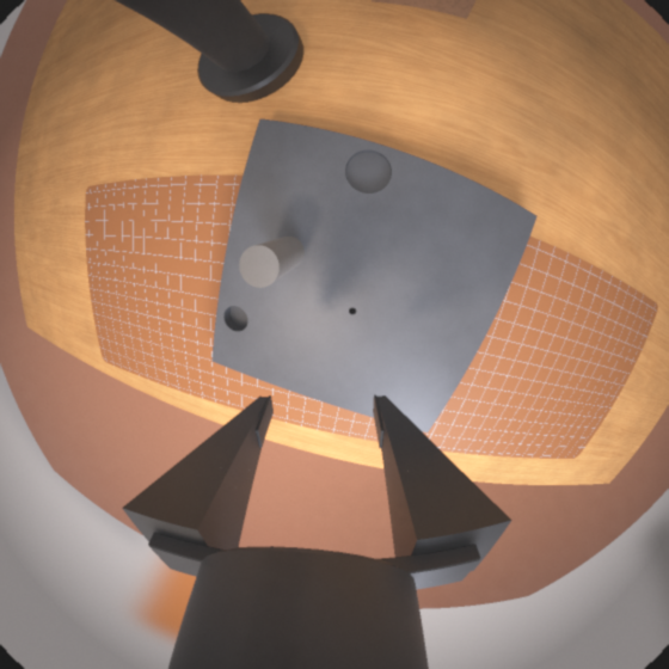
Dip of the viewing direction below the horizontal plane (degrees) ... 65°
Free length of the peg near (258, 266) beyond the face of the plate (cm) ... 6 cm
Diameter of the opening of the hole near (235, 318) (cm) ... 2 cm
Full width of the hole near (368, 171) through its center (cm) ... 3 cm
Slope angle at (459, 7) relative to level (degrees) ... 90°
